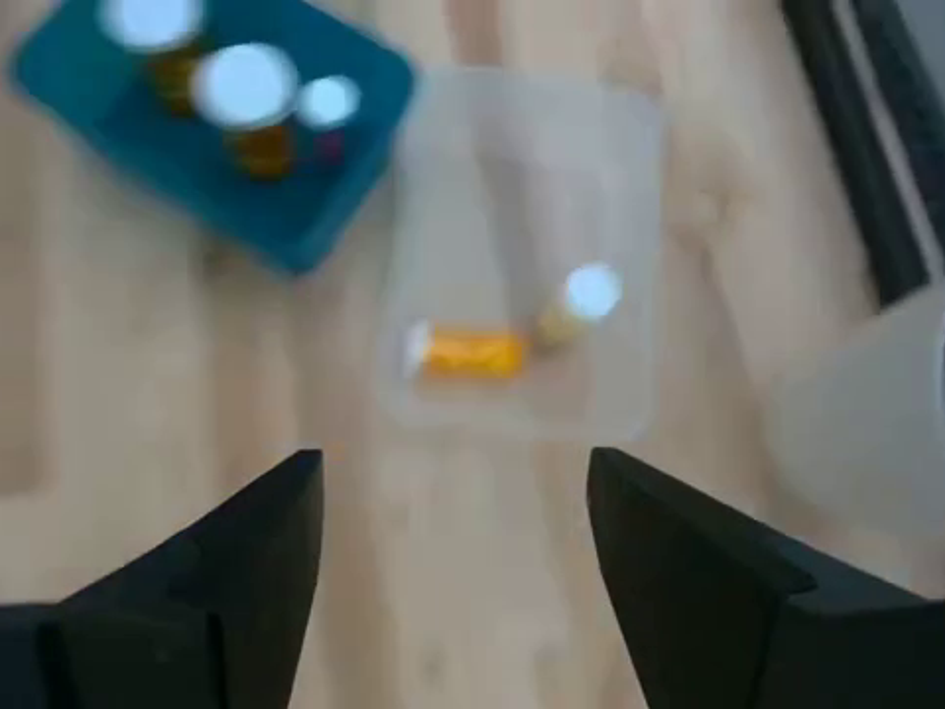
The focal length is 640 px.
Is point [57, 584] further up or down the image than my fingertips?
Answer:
down
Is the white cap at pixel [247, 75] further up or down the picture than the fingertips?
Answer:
up
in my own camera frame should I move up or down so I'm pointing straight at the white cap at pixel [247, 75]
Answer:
up
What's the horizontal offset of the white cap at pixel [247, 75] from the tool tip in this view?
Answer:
8.2 cm left
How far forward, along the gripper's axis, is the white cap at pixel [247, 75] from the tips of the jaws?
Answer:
25.1 cm
